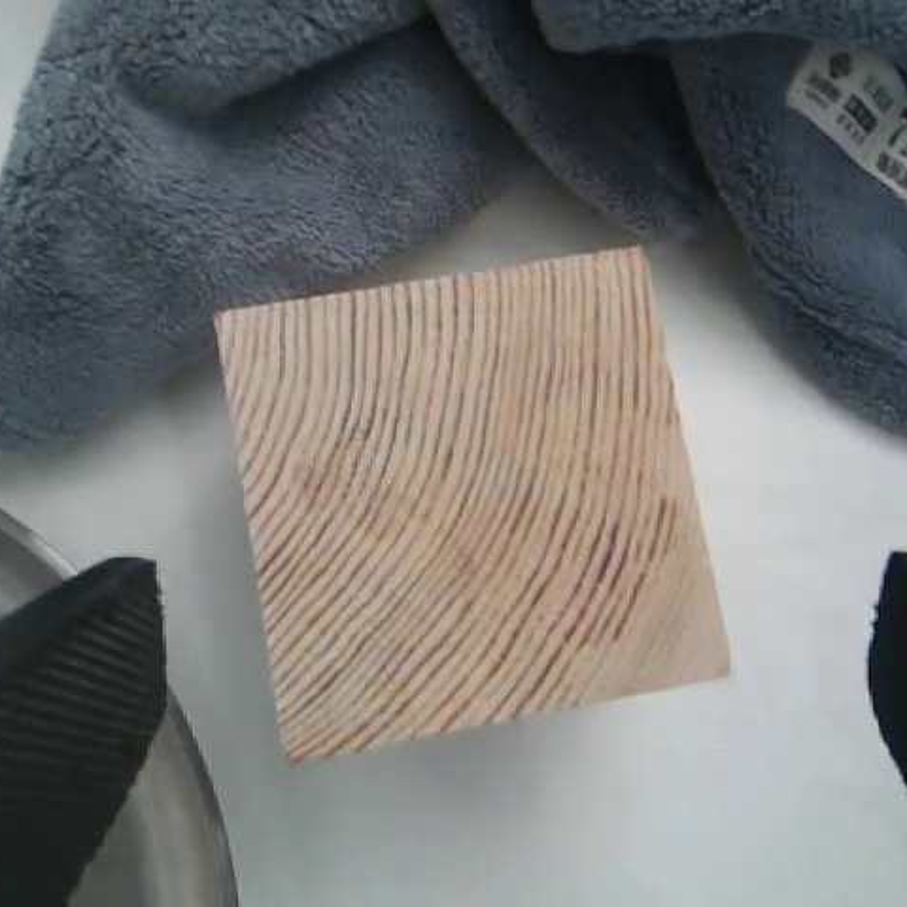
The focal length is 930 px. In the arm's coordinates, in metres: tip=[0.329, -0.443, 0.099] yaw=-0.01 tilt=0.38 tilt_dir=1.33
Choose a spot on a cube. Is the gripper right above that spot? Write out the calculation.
Cube: pixel (469, 499)
Going straight down, the gripper lands at: (501, 599)
Error right in the image ≈ -0.006 m
Error up in the image ≈ 0.017 m
Image right, in the arm's axes = (cos(yaw), sin(yaw)) = (cos(-0.01), sin(-0.01)) = (1.000, -0.010)
Image up, in the arm's axes = (-sin(yaw), cos(yaw)) = (0.010, 1.000)
Move = error right × image right + error up × image up = -0.006 × (1.000, -0.010) + 0.017 × (0.010, 1.000) = (-0.006, 0.017) m
New position = tip + move = (0.329, -0.443) + (-0.006, 0.017) = (0.323, -0.426) m
Distance to move = √((-0.006)² + 0.017²) = 0.018 m
Lined up (within 0.02 m)? 0.018 < 0.02, so yes
